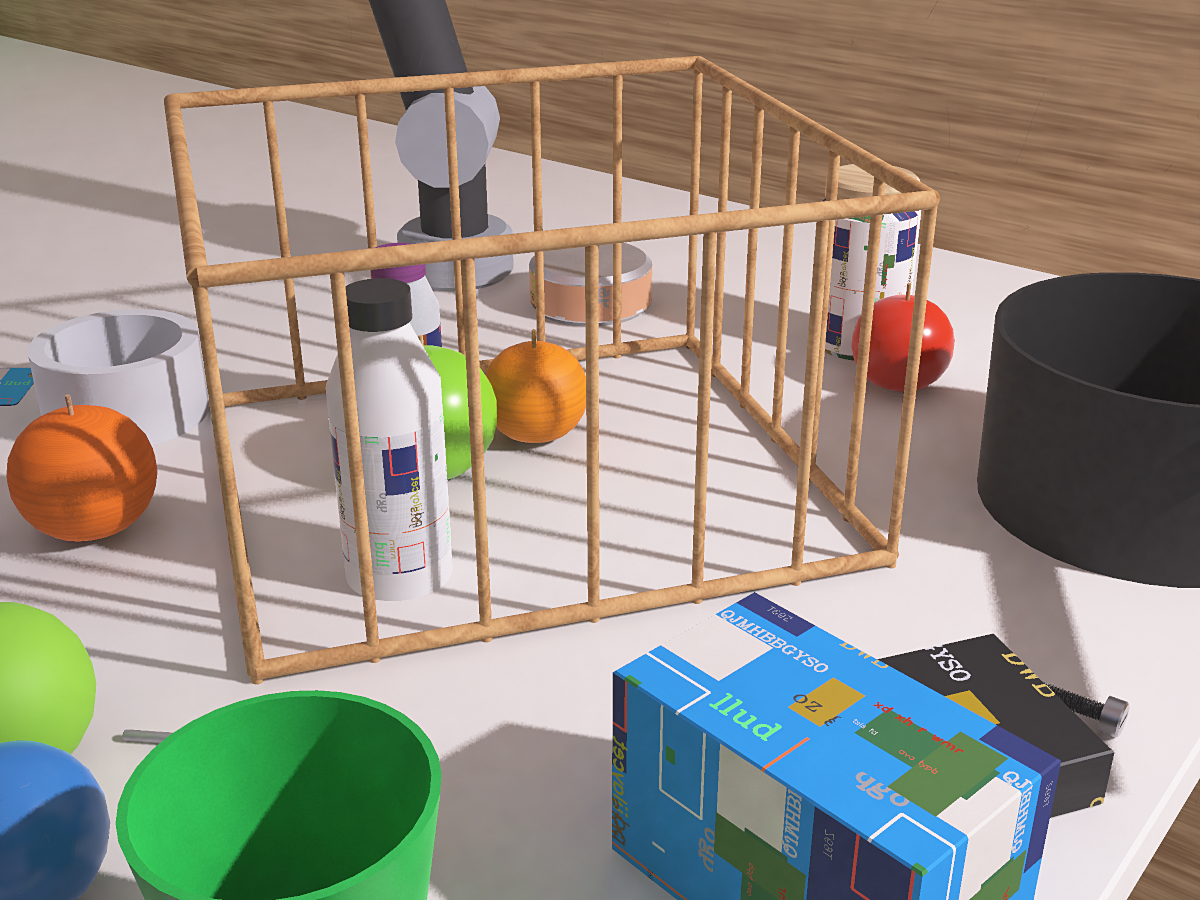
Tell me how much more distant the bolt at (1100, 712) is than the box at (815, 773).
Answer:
13.7 centimeters
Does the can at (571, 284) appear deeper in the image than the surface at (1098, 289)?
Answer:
yes
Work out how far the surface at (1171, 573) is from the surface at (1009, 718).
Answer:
17.2 centimeters
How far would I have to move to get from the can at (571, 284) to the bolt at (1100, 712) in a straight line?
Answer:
47.5 centimeters
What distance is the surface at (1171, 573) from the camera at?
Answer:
64.7 centimeters
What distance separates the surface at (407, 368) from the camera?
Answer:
59.9 centimeters
